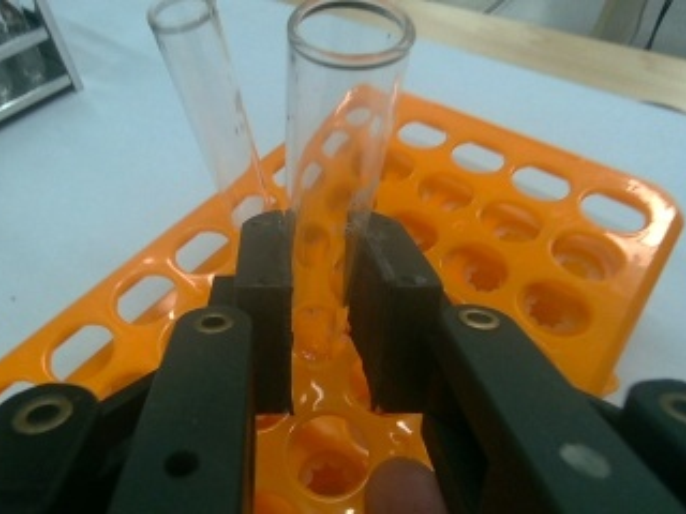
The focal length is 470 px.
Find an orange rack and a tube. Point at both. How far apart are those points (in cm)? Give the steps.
Orange rack: at (545, 232), depth: about 13.9 cm
Tube: at (185, 24), depth: about 9.7 cm
Gap across the image: about 10.7 cm
Depth gap = 13.9 - 9.7 = 4.2 cm
Distance = sqrt(gap across the image^2 + depth gap^2) = sqrt(10.7^2 + 4.2^2) = 11.5 cm
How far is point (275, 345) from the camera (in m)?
0.08
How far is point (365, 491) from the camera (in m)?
0.10
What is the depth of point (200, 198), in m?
0.23
